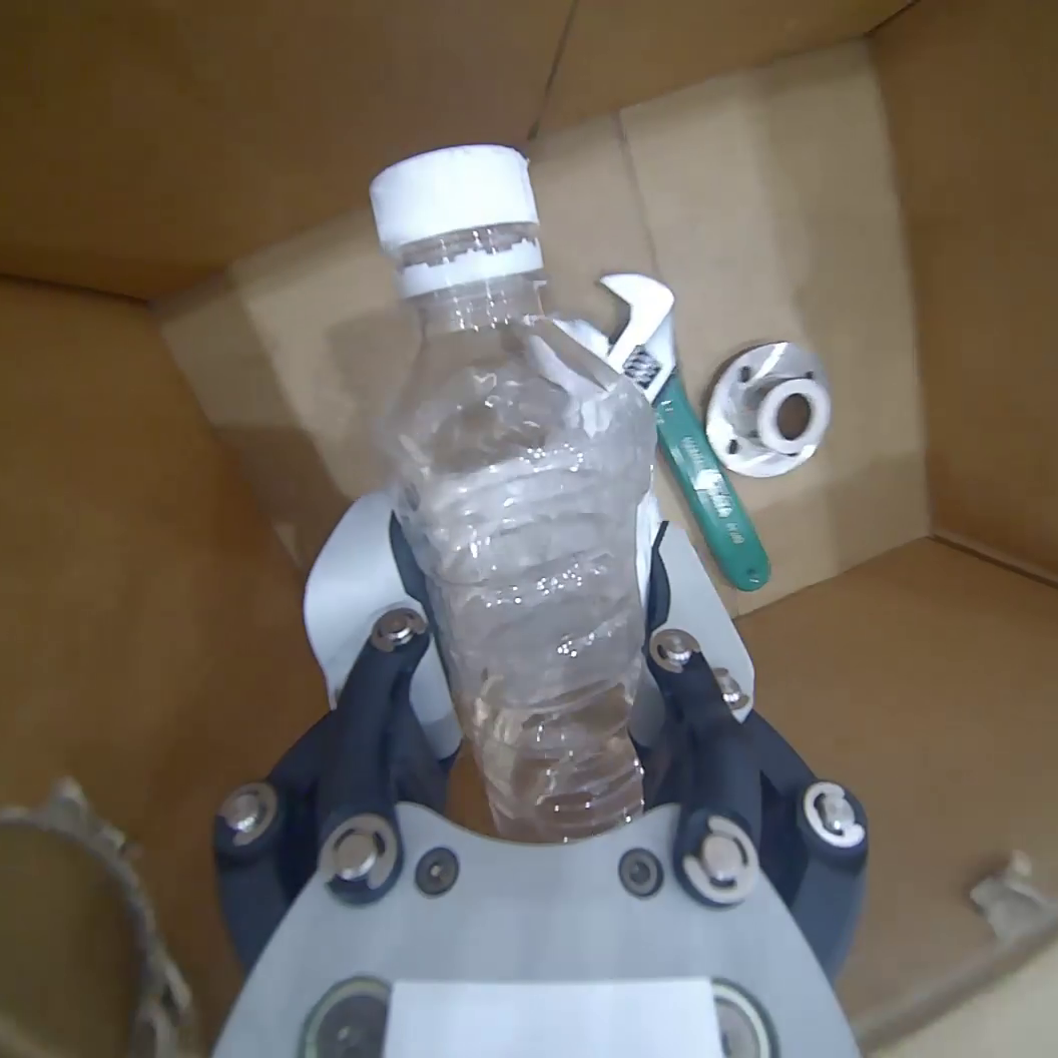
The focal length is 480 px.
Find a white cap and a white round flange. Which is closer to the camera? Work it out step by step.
White cap: at (457, 198), depth: about 8.0 cm
White round flange: at (769, 410), depth: about 19.3 cm
Compare the depths: 8.0 < 19.3
Answer: white cap
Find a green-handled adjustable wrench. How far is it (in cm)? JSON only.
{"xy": [701, 473], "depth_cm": 20.7}
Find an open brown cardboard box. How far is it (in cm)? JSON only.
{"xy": [1024, 299], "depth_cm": 15.8}
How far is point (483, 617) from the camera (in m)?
0.10
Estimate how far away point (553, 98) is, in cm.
13.3
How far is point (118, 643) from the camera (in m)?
0.11
